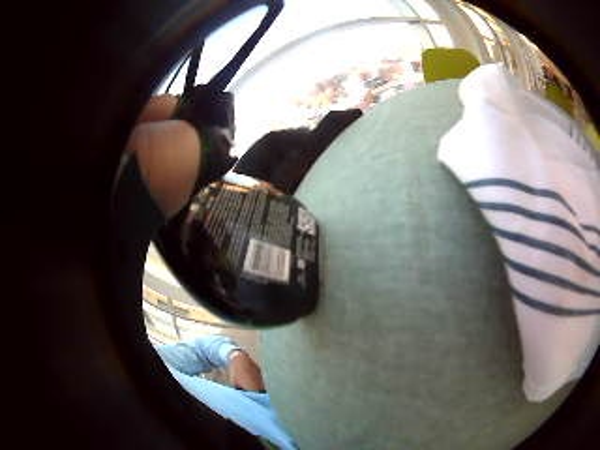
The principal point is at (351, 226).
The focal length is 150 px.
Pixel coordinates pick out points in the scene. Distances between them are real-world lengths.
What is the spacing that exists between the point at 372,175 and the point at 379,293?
4.66 inches

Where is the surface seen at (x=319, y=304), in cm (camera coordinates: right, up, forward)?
(-2.8, -6.7, 12.0)

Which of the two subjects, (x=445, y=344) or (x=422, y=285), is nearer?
(x=445, y=344)

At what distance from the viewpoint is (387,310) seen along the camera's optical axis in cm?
8.6

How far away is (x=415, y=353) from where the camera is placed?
2.42 inches

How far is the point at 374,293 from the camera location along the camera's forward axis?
0.097m

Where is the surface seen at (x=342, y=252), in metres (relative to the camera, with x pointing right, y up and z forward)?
(-0.008, -0.022, 0.134)

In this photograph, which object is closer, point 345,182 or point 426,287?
point 426,287

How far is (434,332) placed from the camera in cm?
6.2

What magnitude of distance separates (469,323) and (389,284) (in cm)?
5.6

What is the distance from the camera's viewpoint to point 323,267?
139 millimetres

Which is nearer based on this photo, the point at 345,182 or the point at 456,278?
the point at 456,278

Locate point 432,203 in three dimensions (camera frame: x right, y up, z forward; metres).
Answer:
(0.058, 0.017, 0.100)

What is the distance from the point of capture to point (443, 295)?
7.0 cm

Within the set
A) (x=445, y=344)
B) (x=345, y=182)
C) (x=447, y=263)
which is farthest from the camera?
(x=345, y=182)

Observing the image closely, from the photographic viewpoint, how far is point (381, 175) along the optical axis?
0.488 feet

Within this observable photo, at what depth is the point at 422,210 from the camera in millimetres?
102

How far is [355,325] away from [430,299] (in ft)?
0.175

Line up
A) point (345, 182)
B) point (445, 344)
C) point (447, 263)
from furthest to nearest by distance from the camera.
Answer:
point (345, 182) → point (447, 263) → point (445, 344)

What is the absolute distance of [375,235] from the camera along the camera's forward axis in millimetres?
119

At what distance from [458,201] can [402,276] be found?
0.063 m
